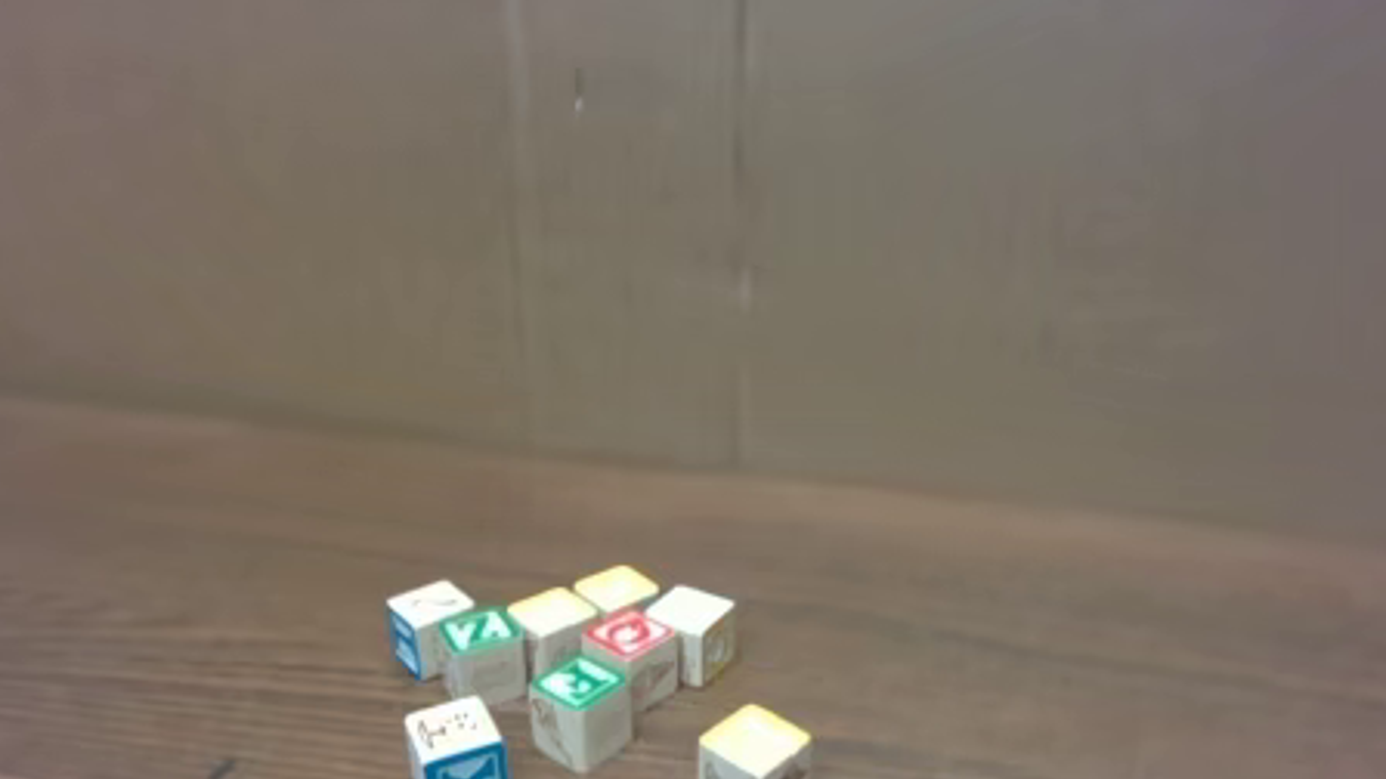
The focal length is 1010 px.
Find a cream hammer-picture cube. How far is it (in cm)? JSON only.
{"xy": [583, 709], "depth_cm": 37.7}
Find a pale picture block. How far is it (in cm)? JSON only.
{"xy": [753, 761], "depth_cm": 34.6}
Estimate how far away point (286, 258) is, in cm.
70.6
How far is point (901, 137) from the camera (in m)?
0.537
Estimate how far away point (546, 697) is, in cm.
38.5
